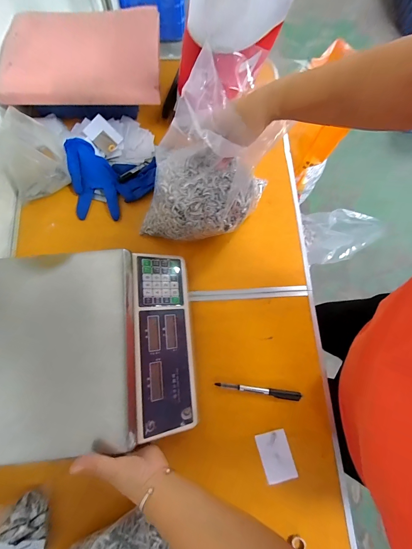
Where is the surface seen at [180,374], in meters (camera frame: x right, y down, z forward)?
(-0.044, 0.168, 0.437)

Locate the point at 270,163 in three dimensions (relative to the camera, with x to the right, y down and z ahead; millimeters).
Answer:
(141, -245, 558)

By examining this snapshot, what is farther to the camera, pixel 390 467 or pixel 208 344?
pixel 208 344

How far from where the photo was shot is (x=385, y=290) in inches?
44.39

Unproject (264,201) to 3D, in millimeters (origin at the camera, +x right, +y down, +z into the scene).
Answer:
(126, -160, 553)

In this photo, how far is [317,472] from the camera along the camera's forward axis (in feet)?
1.473

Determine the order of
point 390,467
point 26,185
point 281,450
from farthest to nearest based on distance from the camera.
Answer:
1. point 26,185
2. point 281,450
3. point 390,467

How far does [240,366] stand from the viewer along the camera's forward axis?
1.580 ft

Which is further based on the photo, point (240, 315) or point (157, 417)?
point (240, 315)

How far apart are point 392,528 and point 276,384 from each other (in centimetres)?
27.9

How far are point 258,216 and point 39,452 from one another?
20.89 inches

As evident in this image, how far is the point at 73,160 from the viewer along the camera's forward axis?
19.82 inches

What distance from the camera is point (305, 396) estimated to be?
46.9 centimetres

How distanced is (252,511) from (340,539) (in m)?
0.136

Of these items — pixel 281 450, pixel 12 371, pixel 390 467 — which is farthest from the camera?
pixel 281 450

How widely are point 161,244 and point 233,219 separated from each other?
0.543 ft

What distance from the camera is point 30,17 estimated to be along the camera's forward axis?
51.9 centimetres

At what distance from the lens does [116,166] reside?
54.5 cm

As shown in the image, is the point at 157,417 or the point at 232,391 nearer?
the point at 157,417

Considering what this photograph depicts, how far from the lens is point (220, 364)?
18.89 inches

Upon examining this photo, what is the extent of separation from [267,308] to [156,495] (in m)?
0.331

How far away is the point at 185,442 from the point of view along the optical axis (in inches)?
18.24

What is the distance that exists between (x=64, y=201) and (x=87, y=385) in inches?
14.83
